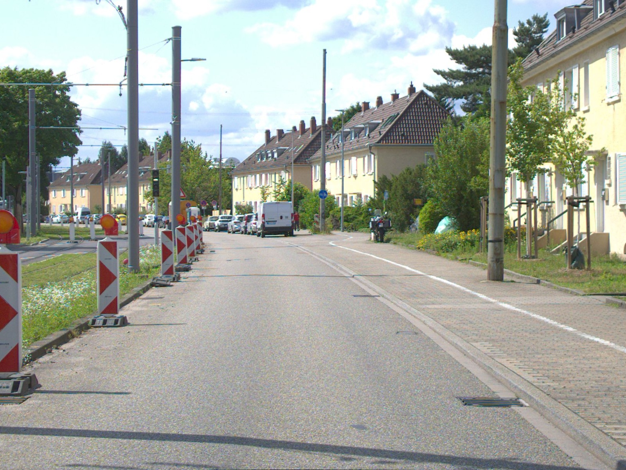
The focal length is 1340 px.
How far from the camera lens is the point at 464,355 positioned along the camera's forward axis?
13.9 metres

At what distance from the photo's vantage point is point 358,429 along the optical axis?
915 centimetres

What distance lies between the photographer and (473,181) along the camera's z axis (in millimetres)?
45238

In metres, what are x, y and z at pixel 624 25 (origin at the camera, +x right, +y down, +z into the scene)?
(8.28, -5.53, 35.71)

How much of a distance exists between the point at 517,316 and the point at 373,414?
8952 mm

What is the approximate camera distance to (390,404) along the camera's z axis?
1019 cm

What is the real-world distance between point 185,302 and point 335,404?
475 inches

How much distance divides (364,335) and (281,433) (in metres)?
7.08

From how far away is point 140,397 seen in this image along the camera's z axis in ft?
35.3

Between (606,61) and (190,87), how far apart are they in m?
25.9

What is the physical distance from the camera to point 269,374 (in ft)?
39.7

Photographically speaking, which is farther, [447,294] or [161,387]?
[447,294]

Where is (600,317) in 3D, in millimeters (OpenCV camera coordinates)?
(3898, 1112, 18213)

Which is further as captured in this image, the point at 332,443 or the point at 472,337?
the point at 472,337

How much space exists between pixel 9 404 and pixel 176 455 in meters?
3.08

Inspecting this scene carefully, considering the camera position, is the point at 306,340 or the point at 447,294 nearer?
the point at 306,340

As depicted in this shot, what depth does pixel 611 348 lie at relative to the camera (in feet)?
46.6

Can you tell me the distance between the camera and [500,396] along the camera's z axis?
11.1 meters

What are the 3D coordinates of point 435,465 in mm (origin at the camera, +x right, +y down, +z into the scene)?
(724, 1358, 7960)

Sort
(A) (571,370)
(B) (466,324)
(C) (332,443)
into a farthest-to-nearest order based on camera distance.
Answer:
(B) (466,324) > (A) (571,370) > (C) (332,443)

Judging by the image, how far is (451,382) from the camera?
465 inches

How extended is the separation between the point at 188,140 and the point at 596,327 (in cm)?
4496

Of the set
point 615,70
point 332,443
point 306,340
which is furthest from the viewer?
point 615,70
